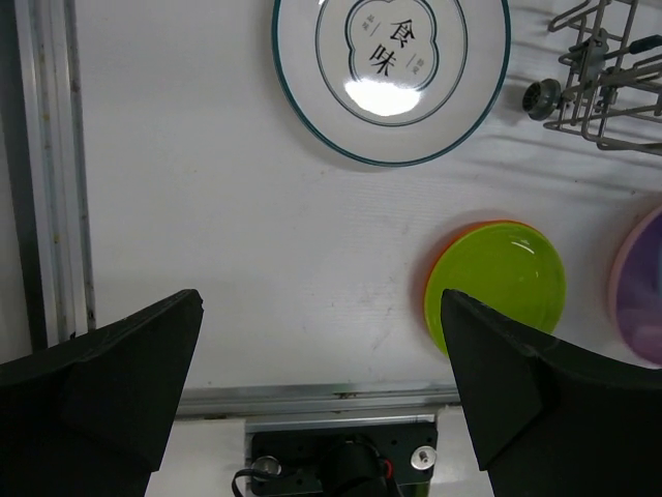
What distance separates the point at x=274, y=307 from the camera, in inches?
I'd estimate 15.1 in.
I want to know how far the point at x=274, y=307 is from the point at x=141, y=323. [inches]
approx 10.9 in
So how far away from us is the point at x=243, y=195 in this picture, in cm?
Approximately 35.7 cm.
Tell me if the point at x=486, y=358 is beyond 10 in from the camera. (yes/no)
No
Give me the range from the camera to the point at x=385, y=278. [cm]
The camera is 39.5 cm from the point at x=385, y=278.
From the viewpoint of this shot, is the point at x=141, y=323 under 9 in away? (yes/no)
Yes
